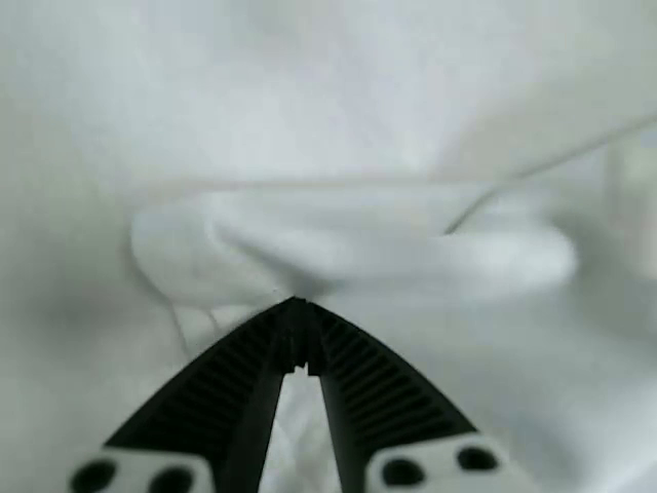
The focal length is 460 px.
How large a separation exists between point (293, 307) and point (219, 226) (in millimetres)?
29

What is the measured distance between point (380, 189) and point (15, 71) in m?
0.09

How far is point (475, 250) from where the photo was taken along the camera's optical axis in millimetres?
126

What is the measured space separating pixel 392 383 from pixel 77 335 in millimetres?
93

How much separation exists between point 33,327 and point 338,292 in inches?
3.41

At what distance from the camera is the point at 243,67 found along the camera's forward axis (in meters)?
0.11

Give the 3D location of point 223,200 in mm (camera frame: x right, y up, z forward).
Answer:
(-26, 11, 117)

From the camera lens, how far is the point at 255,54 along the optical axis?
0.10m

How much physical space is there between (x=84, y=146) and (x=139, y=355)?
6.2cm

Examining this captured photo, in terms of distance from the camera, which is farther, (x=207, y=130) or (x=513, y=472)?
(x=207, y=130)

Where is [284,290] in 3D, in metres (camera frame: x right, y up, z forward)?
(-0.012, -0.013, 0.131)

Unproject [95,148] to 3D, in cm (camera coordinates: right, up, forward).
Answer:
(-5.6, 2.3, 11.2)

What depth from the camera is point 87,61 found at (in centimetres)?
10.5

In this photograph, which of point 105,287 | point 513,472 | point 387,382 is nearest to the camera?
point 513,472

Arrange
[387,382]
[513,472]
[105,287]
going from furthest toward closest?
[105,287] → [387,382] → [513,472]

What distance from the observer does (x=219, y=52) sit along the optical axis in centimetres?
10.5

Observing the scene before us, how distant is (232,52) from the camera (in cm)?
10.5

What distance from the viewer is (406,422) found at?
0.288 ft

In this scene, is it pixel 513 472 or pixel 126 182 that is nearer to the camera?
pixel 513 472

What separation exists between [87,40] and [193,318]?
0.07 meters

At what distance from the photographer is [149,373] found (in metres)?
0.14

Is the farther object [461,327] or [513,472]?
[461,327]

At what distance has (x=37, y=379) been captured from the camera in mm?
138
